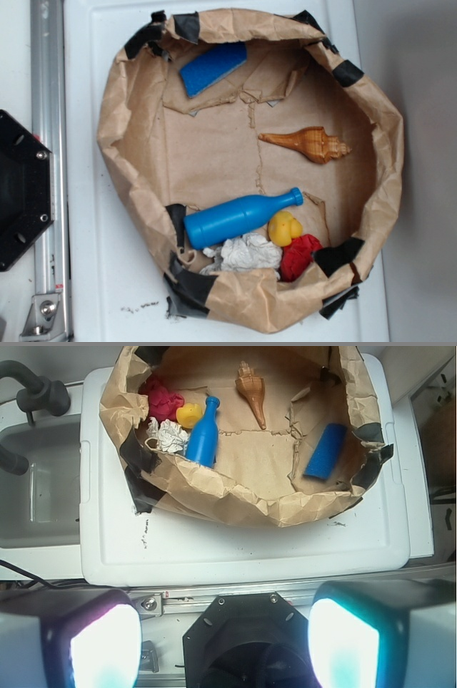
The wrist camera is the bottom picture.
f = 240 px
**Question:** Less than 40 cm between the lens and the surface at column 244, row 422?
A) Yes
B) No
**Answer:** A

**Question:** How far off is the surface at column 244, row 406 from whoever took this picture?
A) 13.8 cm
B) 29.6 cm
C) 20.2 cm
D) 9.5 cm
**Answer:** B

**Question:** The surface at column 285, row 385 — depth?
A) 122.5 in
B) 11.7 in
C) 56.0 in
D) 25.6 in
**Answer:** B

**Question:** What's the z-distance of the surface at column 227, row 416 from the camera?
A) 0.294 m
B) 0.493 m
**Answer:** A

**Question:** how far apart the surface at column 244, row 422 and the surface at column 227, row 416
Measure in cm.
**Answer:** 2.3 cm

